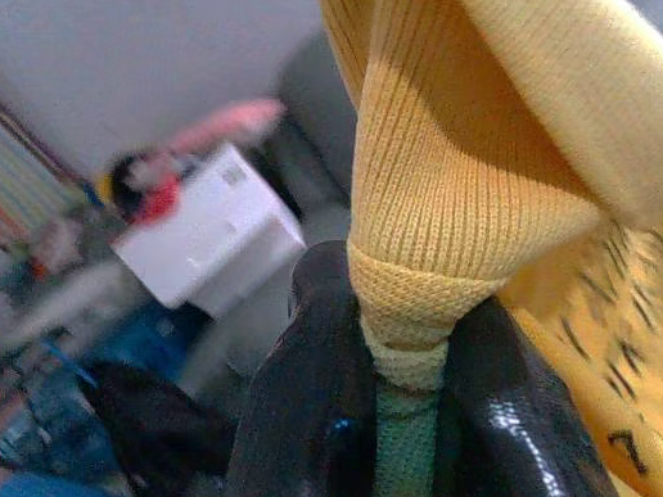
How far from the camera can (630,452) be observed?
0.088 m

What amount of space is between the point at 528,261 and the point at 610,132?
1.8 centimetres

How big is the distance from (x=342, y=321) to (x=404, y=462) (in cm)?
2.2

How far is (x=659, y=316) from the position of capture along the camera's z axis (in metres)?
0.153

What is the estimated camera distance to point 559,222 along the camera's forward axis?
0.064 m

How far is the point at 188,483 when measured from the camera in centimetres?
84.8

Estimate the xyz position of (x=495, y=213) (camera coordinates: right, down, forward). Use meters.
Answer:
(0.019, -0.004, 0.060)

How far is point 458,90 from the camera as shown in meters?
0.060

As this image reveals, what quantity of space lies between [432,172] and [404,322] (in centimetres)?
1.8

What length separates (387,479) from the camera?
7.0 centimetres

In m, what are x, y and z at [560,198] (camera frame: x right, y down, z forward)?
(0.028, -0.006, 0.063)

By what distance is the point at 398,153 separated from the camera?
6.1 cm

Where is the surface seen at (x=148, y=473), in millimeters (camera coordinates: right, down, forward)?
(-288, 353, 836)

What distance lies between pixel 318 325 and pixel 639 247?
0.425ft

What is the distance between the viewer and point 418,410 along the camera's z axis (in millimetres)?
67

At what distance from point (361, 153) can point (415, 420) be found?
3.5 cm

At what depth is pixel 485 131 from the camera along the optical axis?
2.44 inches
